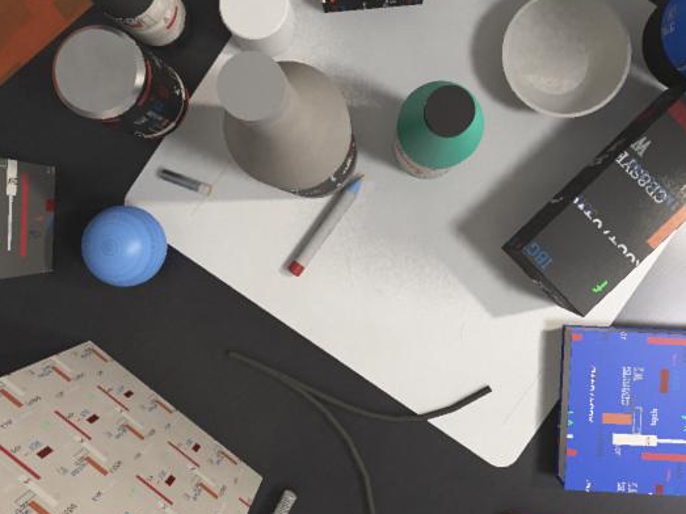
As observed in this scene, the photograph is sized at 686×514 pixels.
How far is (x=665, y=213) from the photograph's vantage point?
0.507m

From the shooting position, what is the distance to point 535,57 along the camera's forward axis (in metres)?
0.574

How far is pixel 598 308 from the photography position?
1.924ft

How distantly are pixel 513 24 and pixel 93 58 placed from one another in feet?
1.062

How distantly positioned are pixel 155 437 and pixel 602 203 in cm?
38.9

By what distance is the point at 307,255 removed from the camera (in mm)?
584

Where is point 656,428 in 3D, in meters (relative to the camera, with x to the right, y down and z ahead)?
(0.259, 0.141, 0.561)

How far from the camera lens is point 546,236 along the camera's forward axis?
0.512 meters

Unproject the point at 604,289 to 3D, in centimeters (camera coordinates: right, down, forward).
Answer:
(19.8, 2.4, 51.2)

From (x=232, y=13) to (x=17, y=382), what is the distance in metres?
0.312

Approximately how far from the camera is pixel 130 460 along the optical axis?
48.7 cm

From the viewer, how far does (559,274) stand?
0.513 m

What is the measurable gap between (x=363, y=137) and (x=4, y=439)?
354mm

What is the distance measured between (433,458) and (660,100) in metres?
0.359

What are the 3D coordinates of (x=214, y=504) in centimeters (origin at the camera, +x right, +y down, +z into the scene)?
(-9.6, 18.4, 51.4)

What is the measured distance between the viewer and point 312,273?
1.958 feet

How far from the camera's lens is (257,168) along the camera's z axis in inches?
15.44
